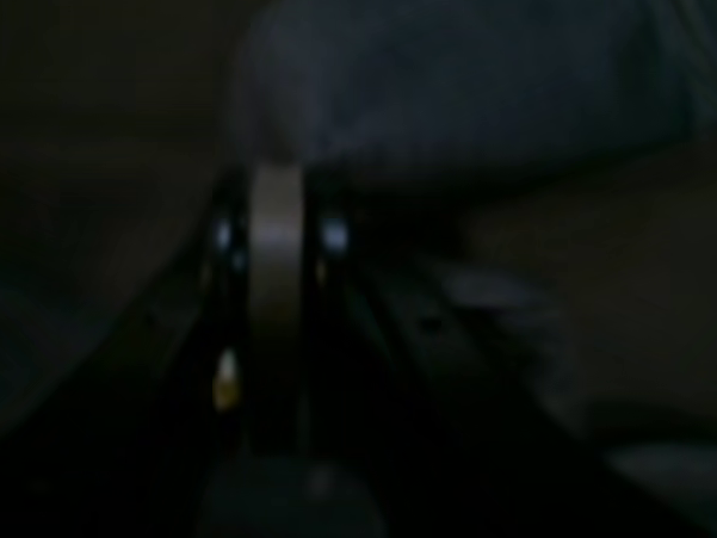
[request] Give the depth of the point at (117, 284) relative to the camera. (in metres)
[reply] 0.198 metres, roughly.
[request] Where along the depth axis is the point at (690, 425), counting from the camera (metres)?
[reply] 0.184 metres, roughly.
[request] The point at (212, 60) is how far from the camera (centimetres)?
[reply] Close to 18.8 centimetres.
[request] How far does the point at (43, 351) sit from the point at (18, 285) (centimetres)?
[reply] About 2.3 centimetres, straight-line.
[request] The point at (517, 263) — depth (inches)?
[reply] 7.2 inches.
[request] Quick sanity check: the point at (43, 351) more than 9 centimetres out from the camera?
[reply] Yes
